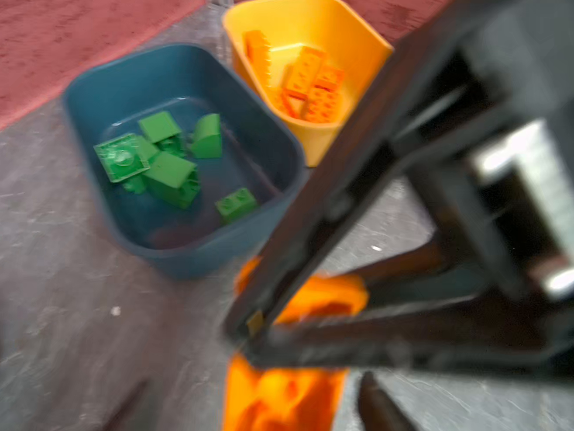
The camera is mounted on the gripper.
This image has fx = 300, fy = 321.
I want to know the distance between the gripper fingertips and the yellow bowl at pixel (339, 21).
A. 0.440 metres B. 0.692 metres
A
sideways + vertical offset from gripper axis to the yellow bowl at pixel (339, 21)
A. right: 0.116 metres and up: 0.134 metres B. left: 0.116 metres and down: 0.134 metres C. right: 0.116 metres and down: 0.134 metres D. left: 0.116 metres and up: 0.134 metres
A
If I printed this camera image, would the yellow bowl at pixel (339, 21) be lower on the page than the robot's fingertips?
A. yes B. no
B
